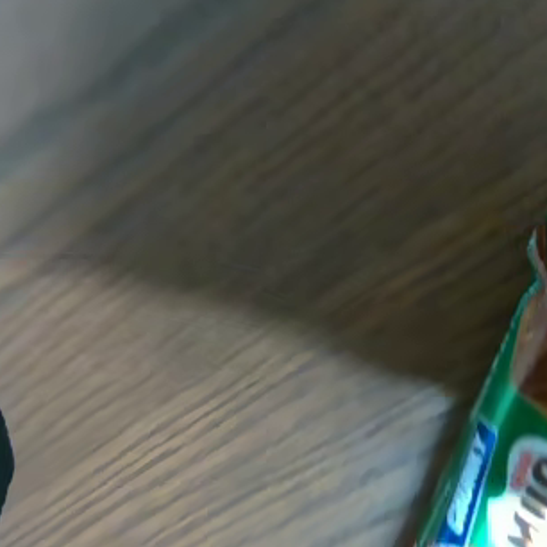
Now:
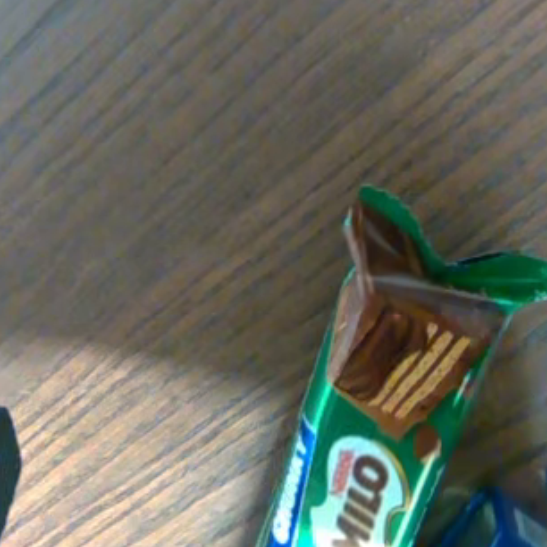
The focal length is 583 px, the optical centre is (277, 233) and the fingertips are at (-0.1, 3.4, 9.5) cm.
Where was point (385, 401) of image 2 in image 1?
out of view
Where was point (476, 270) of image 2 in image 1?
out of view
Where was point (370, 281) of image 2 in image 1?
out of view
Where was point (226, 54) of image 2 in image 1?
[422, 86]
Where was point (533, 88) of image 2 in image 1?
out of view
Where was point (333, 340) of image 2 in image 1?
[516, 348]
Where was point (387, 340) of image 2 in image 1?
out of view
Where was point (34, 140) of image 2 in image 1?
[236, 151]
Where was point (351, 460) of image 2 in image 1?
[531, 459]
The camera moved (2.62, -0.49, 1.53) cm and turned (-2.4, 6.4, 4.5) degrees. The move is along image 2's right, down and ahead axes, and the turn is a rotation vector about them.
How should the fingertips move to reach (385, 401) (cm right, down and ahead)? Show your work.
In image 1: out of view, so can't triangulate
Depth ≈ 9.9 cm
Right of the camera = (x - centre x) × depth / focal length = (385 - 277) × 9.9 / 583 = 1.8 cm
Down from the camera = (y - centre y) × depth / focal length = (401 - 233) × 9.9 / 583 = 2.9 cm
From the fingertips = (right, down, depth) - fingertips = (1.8, 2.9, 9.9) - (-0.1, 3.4, 9.5) = (1.9, -0.5, 0.4) cm
Between the fingers? maybe
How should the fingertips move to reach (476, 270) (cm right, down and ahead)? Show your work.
In image 1: out of view, so can't triangulate
Depth ≈ 9.7 cm
Right of the camera = (x - centre x) × depth / focal length = (476 - 277) × 9.7 / 583 = 3.3 cm
Down from the camera = (y - centre y) × depth / focal length = (270 - 233) × 9.7 / 583 = 0.6 cm
From the fingertips = (right, down, depth) - fingertips = (3.3, 0.6, 9.7) - (-0.1, 3.4, 9.5) = (3.4, -2.8, 0.2) cm
Between the fingers? no
